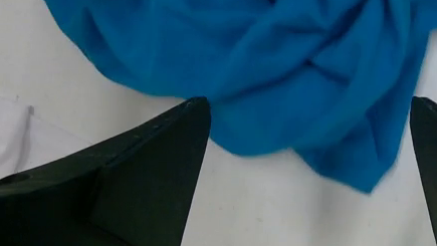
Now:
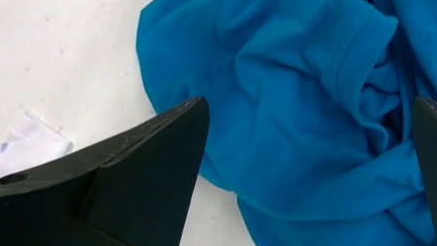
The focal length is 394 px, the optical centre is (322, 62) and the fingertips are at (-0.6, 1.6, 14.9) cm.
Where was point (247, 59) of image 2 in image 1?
out of view
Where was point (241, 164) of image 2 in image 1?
[153, 62]
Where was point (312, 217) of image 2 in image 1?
[233, 87]
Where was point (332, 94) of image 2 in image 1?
out of view
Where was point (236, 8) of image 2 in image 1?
out of view
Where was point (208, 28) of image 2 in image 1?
out of view
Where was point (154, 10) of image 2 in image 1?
out of view
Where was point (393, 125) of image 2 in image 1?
out of view
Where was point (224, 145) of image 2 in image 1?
[134, 49]
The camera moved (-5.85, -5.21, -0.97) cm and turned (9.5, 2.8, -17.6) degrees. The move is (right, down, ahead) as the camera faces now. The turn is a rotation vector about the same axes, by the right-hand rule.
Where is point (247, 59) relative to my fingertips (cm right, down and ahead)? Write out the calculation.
In image 1: out of view, so can't triangulate
Depth ≈ 23.7 cm
Right of the camera = (x - centre x) × depth / focal length = (247 - 322) × 23.7 / 394 = -4.5 cm
Down from the camera = (y - centre y) × depth / focal length = (59 - 62) × 23.7 / 394 = -0.2 cm
Offset = (right, down, depth) - fingertips = (-4.5, -0.2, 23.7) - (-0.6, 1.6, 14.9) = (-3.9, -1.8, 8.8) cm
Would the fingertips close on that exact spot? no
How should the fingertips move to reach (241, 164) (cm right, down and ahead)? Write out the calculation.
In image 1: (153, 62)
Lens distortion: small
Without the rotation = (153, 62) rotated by (-9.5, -2.8, 17.6) degrees = (128, 72)
Shift in x = 128 - 241 = -113 px
Pixels from centre = 128 - 322 = -194 px
Depth = (focal length × move right - pixels from centre × move ahead) / shift = (394 × (-5.85) - (-194) × (-0.97)) / (-113) = (-2304.9 - 188.18) / (-113) = -2493.08 / (-113) = 22.1 cm
Right of the camera = (x - centre x) × depth / focal length = (241 - 322) × 22.1 / 394 = -4.5 cm
Down from the camera = (y - centre y) × depth / focal length = (164 - 62) × 22.1 / 394 = 5.7 cm
Offset = (right, down, depth) - fingertips = (-4.5, 5.7, 22.1) - (-0.6, 1.6, 14.9) = (-3.9, 4.1, 7.2) cm
Would the fingertips close on that exact spot? no
